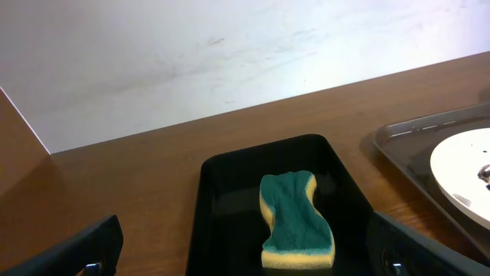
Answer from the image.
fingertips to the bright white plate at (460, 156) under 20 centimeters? Nope.
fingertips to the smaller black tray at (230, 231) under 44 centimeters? Yep.
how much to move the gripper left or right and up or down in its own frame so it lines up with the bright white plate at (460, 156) 27.4 centimeters to the right, 8.6 centimeters down.
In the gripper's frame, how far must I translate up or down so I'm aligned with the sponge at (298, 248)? 11.9 centimeters down.
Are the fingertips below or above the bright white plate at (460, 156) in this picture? Below.
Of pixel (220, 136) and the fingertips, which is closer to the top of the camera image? Pixel (220, 136).
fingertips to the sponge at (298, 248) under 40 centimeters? Yep.
